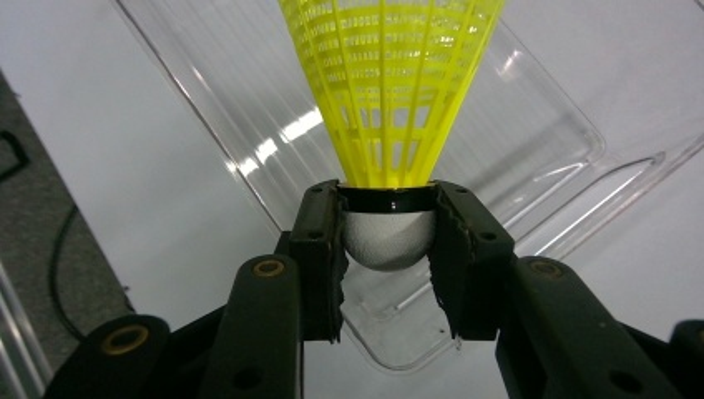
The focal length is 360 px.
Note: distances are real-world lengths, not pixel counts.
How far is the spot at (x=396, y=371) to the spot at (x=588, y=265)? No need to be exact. About 11cm.
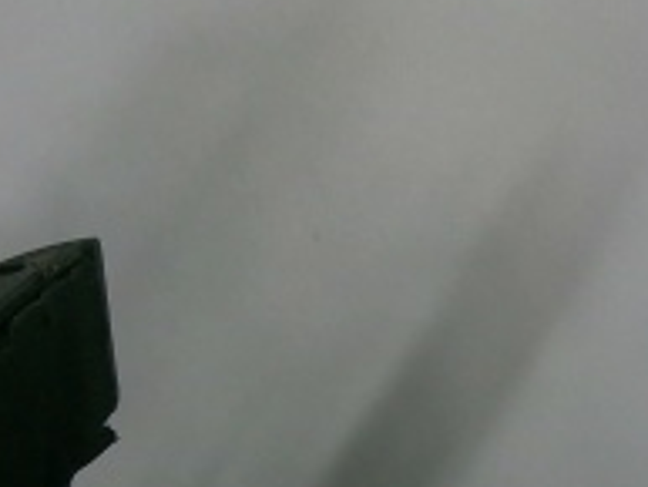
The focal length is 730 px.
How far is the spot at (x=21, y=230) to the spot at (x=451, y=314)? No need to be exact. About 11cm.
